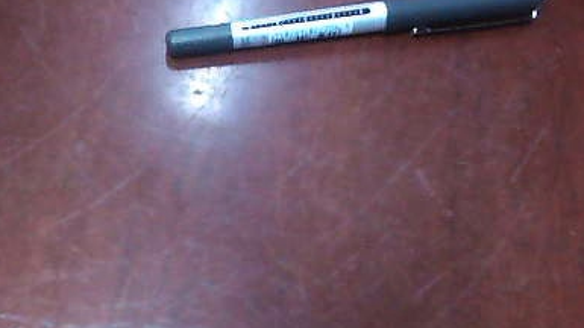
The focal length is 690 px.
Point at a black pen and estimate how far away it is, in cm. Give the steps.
Pixel: (511, 2)
Endpoints: (167, 44), (542, 0)
Apparent size = √((542 − 167)² + (44 − 0)²) = 378 px
Real size ≈ 13.3 cm
Distance = focal length × real size / apparent size = 690 × 13.3 / 378 = 24.3 cm
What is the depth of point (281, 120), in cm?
24.2
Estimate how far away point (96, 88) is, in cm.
24.7
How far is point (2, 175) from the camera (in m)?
0.235
